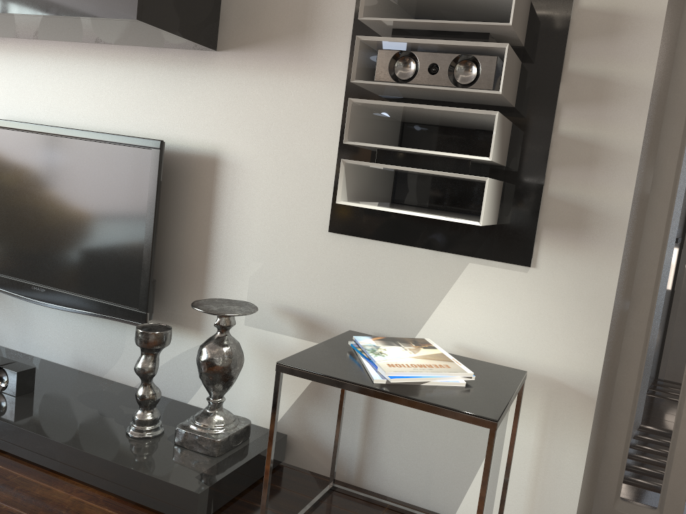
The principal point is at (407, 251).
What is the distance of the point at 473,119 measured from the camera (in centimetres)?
178

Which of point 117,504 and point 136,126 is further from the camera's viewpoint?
point 136,126

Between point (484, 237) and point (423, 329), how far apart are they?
0.37 metres

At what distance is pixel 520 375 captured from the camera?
5.71 feet

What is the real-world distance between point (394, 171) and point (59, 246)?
135 centimetres

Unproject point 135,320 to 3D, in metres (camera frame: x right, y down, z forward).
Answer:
(-1.01, 0.26, 2.19)

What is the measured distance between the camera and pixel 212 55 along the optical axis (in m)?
2.16

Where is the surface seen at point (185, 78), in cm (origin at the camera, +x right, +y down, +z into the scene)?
(-84, -65, 221)

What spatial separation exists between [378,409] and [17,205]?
167cm

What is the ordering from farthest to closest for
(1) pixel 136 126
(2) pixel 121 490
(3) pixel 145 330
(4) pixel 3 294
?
1. (4) pixel 3 294
2. (1) pixel 136 126
3. (3) pixel 145 330
4. (2) pixel 121 490

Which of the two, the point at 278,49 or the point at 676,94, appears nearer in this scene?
the point at 676,94

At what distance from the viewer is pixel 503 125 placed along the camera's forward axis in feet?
5.53

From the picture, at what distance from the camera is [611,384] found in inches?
76.8

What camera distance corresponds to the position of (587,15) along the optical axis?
1.72 meters

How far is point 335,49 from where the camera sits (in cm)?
200

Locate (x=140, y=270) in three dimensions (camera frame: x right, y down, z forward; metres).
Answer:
(-0.98, 0.07, 2.17)

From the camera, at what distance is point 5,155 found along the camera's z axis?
2.37 m

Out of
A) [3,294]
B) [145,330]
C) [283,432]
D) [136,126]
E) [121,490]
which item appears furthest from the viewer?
[3,294]

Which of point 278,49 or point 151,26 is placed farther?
point 278,49

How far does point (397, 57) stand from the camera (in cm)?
172

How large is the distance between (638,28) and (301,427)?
1.71 meters

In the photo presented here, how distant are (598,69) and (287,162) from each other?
3.51 feet

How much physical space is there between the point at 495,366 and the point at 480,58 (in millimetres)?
901
